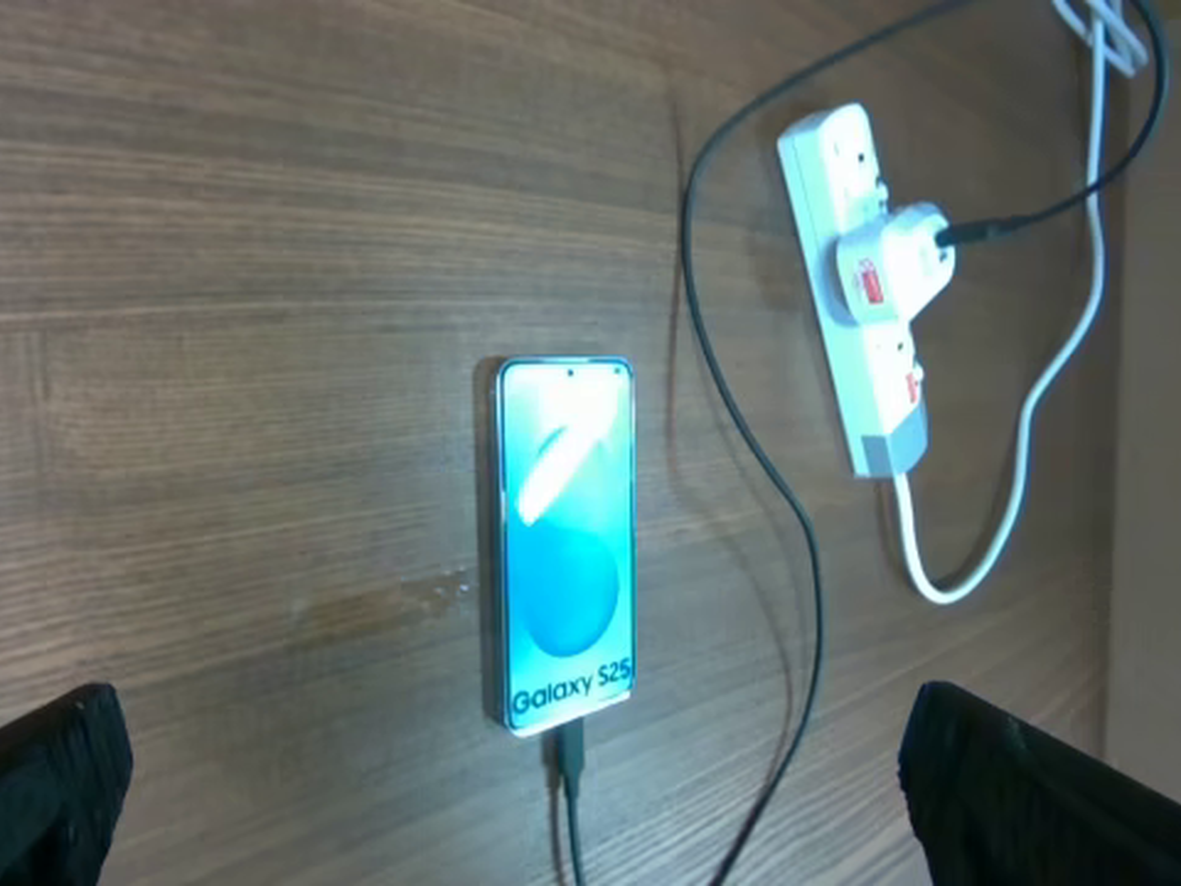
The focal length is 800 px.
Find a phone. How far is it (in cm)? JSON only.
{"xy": [559, 395], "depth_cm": 31.6}
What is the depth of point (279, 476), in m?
0.257
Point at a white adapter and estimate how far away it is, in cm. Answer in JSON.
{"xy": [877, 262], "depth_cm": 38.8}
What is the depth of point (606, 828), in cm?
35.8
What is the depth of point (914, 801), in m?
0.094
